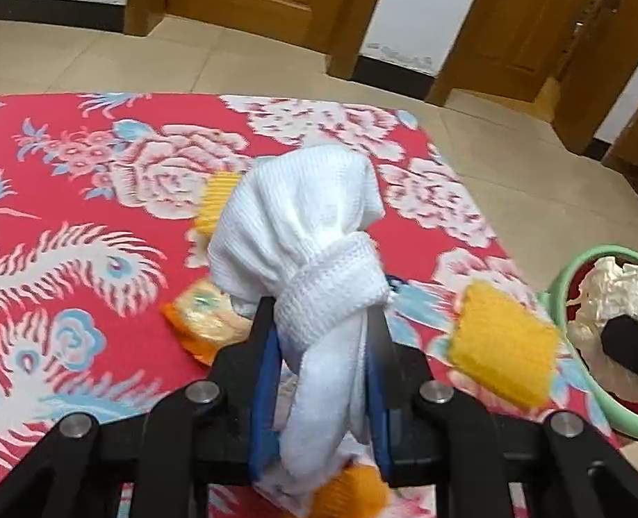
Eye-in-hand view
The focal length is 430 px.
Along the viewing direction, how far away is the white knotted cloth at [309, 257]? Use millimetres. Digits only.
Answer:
102
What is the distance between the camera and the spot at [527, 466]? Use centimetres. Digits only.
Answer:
6.7
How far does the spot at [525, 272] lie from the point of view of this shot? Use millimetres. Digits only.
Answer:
1226
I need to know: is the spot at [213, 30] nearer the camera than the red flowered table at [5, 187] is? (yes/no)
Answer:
No
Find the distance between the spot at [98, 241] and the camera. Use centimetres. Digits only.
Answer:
25.2
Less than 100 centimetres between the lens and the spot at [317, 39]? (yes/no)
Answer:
No
